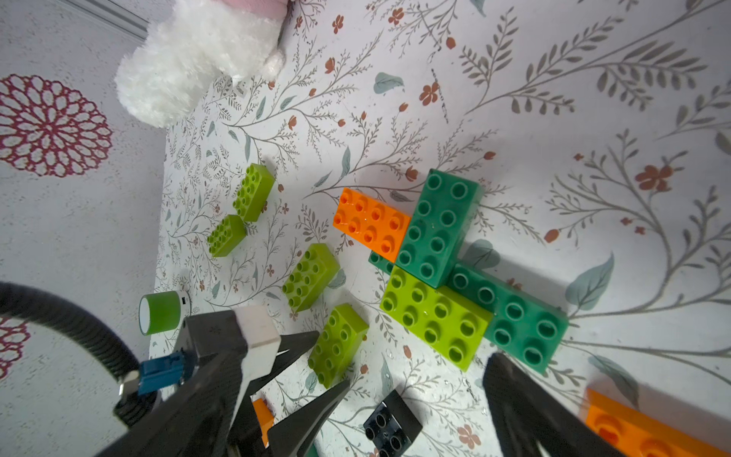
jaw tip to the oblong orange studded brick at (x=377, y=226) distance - 10.2 cm
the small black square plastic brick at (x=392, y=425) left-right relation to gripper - right
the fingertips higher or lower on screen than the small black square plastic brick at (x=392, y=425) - higher
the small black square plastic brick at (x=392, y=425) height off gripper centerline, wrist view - down: 12.4 cm
